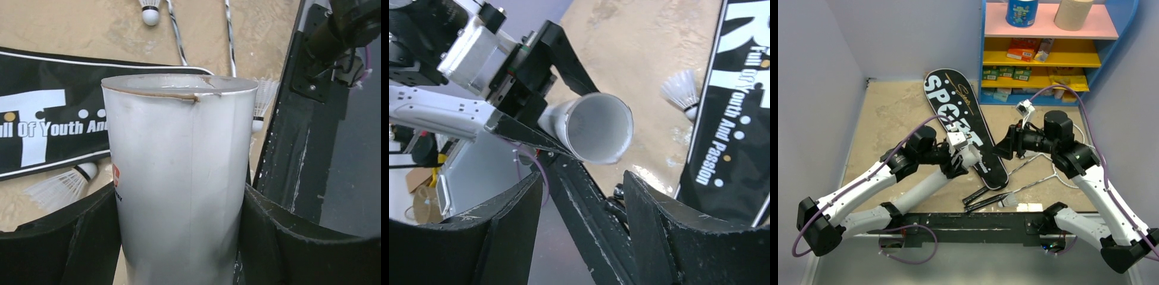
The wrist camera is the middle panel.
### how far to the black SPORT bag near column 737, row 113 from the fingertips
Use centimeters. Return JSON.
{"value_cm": 31.1}

